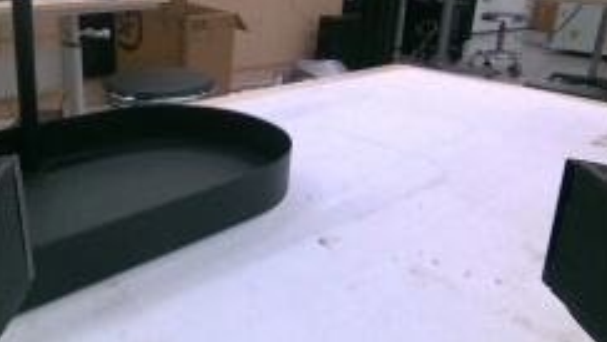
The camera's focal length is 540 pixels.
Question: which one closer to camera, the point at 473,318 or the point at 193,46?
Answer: The point at 473,318.

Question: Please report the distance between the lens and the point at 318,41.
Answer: Approximately 138.3 inches.

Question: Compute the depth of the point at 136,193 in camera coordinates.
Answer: Approximately 13.3 inches.

